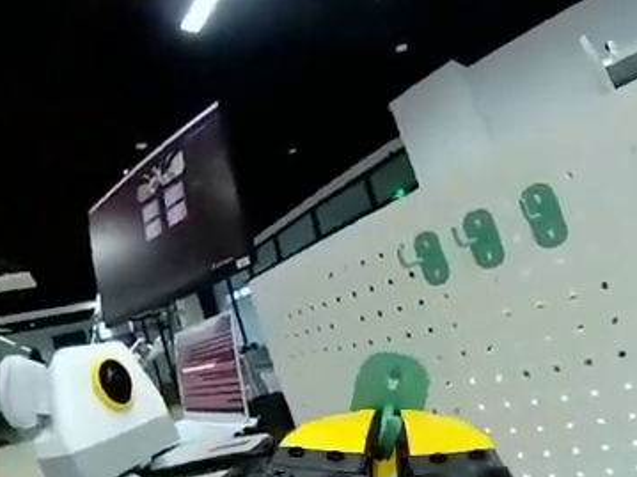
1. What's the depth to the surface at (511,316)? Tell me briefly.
Roughly 24.6 cm.
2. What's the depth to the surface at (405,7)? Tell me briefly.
Roughly 215.2 cm.
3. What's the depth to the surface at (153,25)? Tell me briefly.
Roughly 183.0 cm.
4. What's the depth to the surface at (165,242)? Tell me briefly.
Roughly 79.9 cm.
